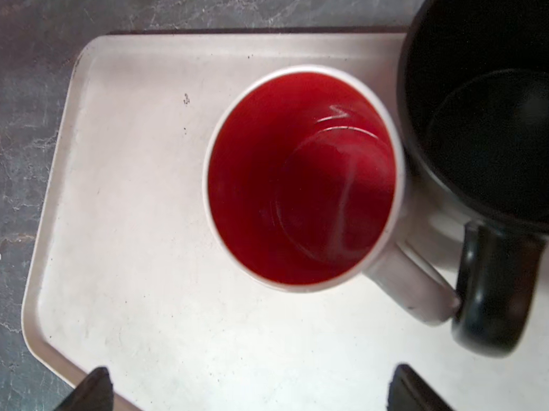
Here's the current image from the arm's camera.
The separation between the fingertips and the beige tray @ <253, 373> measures 14.3cm.
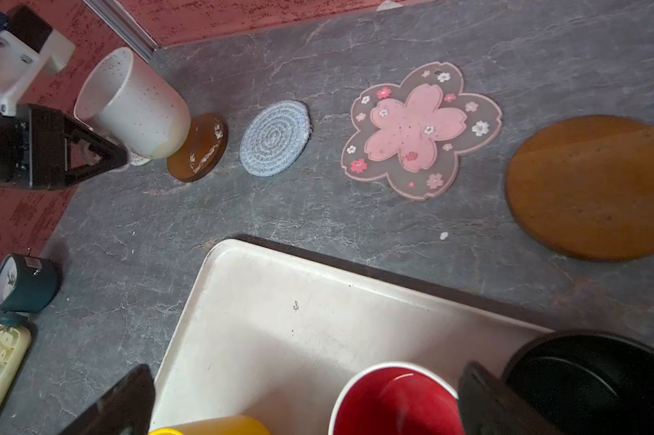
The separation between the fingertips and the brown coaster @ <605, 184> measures 26.6cm.
